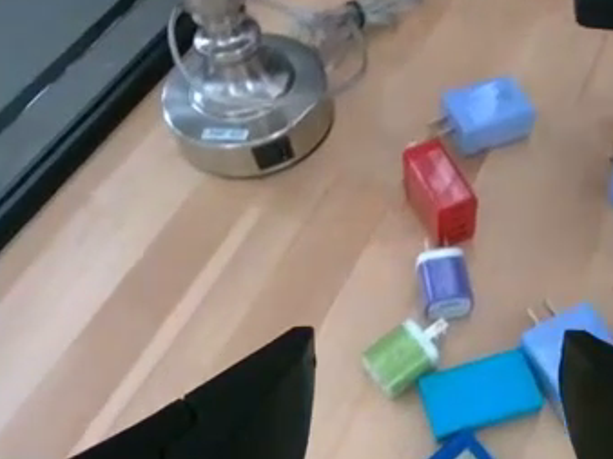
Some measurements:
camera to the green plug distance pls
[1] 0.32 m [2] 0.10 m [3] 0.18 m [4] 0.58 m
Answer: 1
